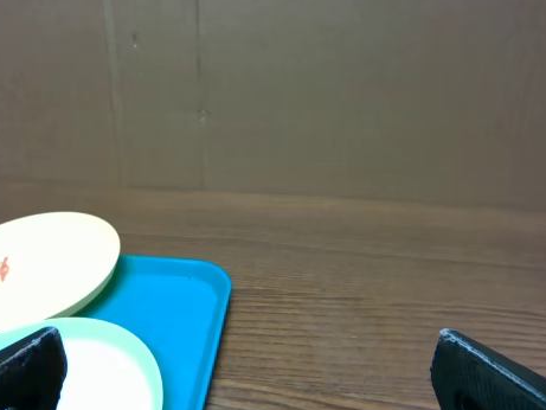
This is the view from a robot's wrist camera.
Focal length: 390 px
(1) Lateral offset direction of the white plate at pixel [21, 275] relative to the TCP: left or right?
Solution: left
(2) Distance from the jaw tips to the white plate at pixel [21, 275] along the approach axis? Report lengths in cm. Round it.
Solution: 27 cm
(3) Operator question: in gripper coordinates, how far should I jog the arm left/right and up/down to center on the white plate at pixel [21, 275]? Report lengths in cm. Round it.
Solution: 24 cm left, then 16 cm down
